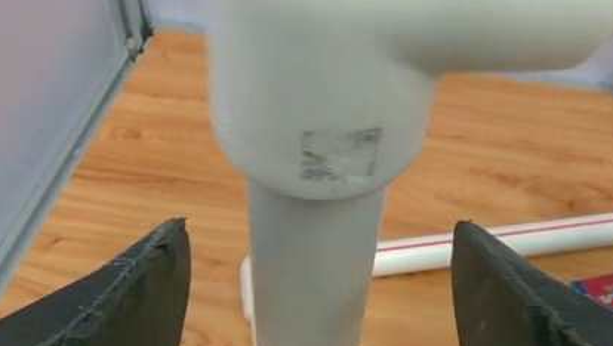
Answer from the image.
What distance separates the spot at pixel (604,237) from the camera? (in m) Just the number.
0.493
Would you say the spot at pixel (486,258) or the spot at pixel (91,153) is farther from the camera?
spot at pixel (91,153)
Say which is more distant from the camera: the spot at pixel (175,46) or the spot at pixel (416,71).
spot at pixel (175,46)
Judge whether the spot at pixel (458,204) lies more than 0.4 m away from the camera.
Yes
